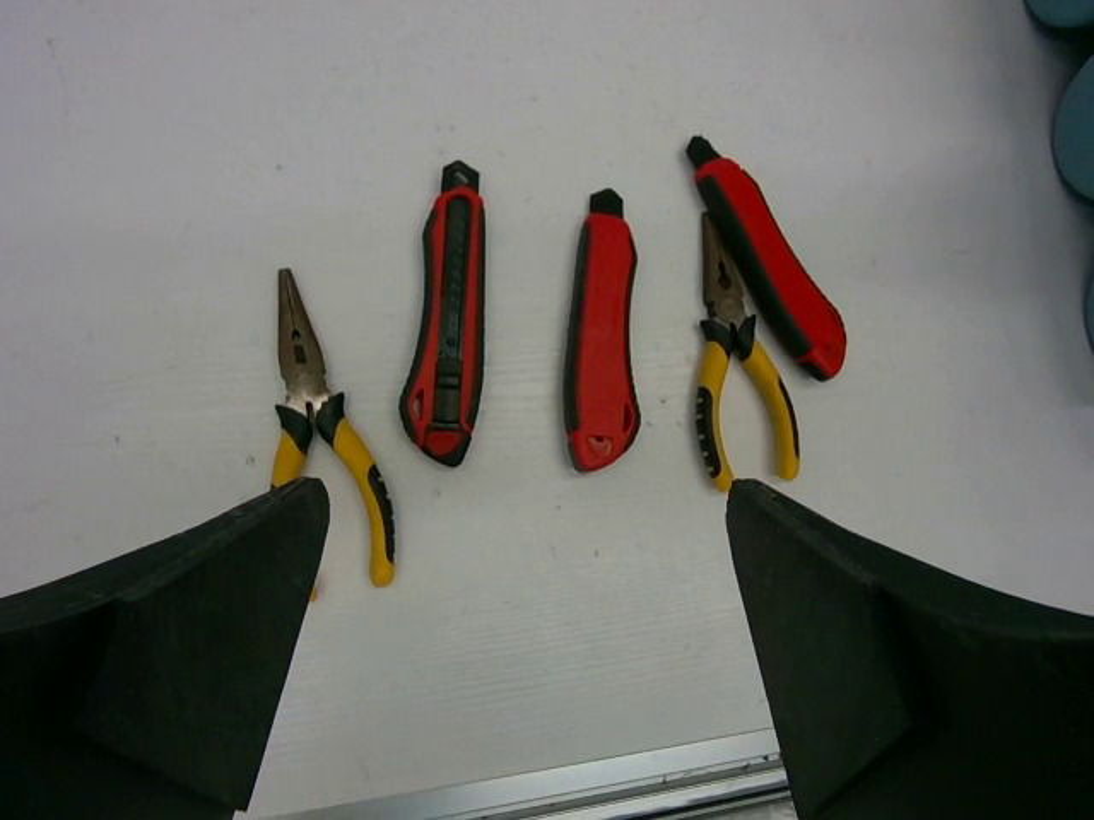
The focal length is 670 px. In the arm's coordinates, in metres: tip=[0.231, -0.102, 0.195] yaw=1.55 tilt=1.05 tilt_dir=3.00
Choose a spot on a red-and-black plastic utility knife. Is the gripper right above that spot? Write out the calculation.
Red-and-black plastic utility knife: at (438, 405)
Spot straight below the gripper: (460, 509)
Error right in the picture ≈ -0.013 m
Error up in the picture ≈ 0.051 m
Picture right, in the arm's axes = (cos(yaw), sin(yaw)) = (cos(1.55), sin(1.55)) = (0.021, 1.000)
Picture up, in the arm's axes = (-sin(yaw), cos(yaw)) = (-1.000, 0.021)
Move = error right · picture right + error up · picture up = -0.013 · (0.021, 1.000) + 0.051 · (-1.000, 0.021) = (-0.051, -0.012) m
New position = tip + move = (0.231, -0.102) + (-0.051, -0.012) = (0.180, -0.114) m
Distance to move = √((-0.051)² + (-0.012)²) = 0.052 m
Lined up (within 0.02 m)? 0.052 ≥ 0.02, so no
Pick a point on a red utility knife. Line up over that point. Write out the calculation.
Red utility knife: at (599, 383)
Spot straight below the gripper: (460, 509)
Error right in the picture ≈ 0.069 m
Error up in the picture ≈ 0.064 m
Picture right, in the arm's axes = (cos(yaw), sin(yaw)) = (cos(1.55), sin(1.55)) = (0.021, 1.000)
Picture up, in the arm's axes = (-sin(yaw), cos(yaw)) = (-1.000, 0.021)
Move = error right · picture right + error up · picture up = 0.069 · (0.021, 1.000) + 0.064 · (-1.000, 0.021) = (-0.063, 0.070) m
New position = tip + move = (0.231, -0.102) + (-0.063, 0.070) = (0.168, -0.032) m
Distance to move = √((-0.063)² + 0.070²) = 0.094 m
Lined up before moving (within 0.02 m)? 0.094 ≥ 0.02, so no
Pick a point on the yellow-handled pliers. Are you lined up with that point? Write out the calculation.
Yellow-handled pliers: at (730, 325)
Spot straight below the gripper: (460, 509)
Error right in the picture ≈ 0.148 m
Error up in the picture ≈ 0.102 m
Picture right, in the arm's axes = (cos(yaw), sin(yaw)) = (cos(1.55), sin(1.55)) = (0.021, 1.000)
Picture up, in the arm's axes = (-sin(yaw), cos(yaw)) = (-1.000, 0.021)
Move = error right · picture right + error up · picture up = 0.148 · (0.021, 1.000) + 0.102 · (-1.000, 0.021) = (-0.099, 0.150) m
New position = tip + move = (0.231, -0.102) + (-0.099, 0.150) = (0.132, 0.048) m
Distance to move = √((-0.099)² + 0.150²) = 0.180 m
Lined up (within 0.02 m)? 0.180 ≥ 0.02, so no
